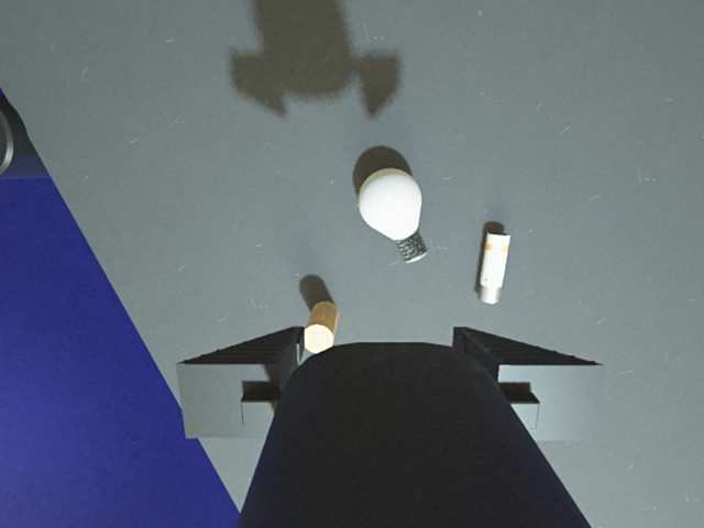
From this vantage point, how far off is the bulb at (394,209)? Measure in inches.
12.0 in.
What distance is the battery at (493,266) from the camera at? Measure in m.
0.353 m.
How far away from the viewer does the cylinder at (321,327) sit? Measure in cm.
33.6 cm.
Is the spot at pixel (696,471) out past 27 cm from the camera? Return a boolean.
True
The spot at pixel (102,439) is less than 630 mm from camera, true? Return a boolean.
False
